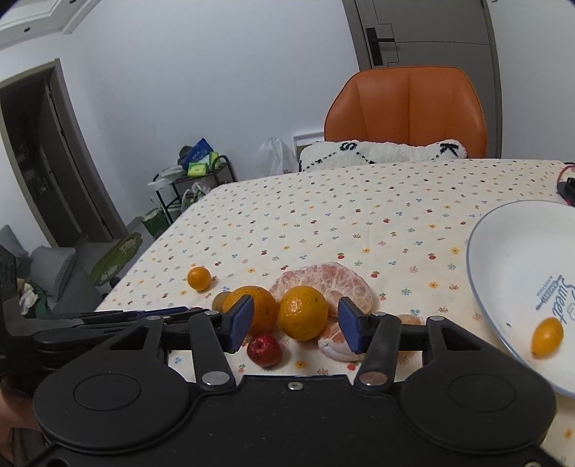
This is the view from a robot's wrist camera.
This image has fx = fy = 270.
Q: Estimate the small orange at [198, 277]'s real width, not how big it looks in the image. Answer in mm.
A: 27mm or so.
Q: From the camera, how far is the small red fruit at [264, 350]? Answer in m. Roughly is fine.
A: Approximately 0.18m.
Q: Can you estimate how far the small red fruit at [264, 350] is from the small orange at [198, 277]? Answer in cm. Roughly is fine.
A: Best guess: 12cm.
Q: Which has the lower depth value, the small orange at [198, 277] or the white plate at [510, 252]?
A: Looks like the white plate.
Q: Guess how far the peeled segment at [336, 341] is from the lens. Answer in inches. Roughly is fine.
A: It's roughly 7in from the lens.
